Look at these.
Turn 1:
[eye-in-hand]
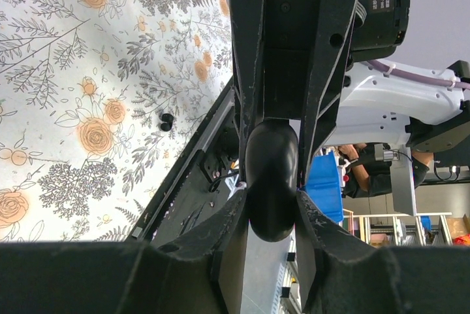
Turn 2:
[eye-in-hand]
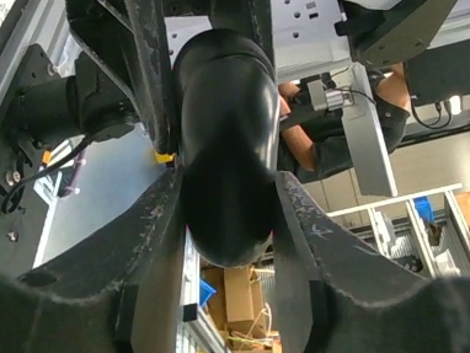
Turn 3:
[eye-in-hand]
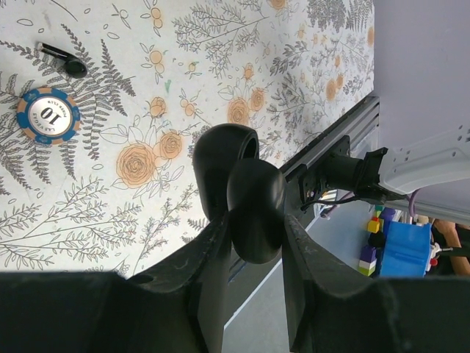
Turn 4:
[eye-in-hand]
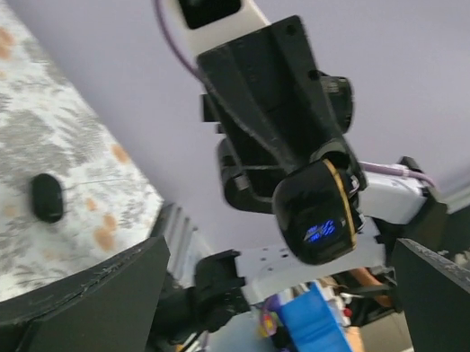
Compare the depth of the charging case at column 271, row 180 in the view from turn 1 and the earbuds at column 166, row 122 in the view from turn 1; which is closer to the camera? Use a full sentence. Between the charging case at column 271, row 180 in the view from turn 1 and the earbuds at column 166, row 122 in the view from turn 1, the one more in the foreground is the charging case.
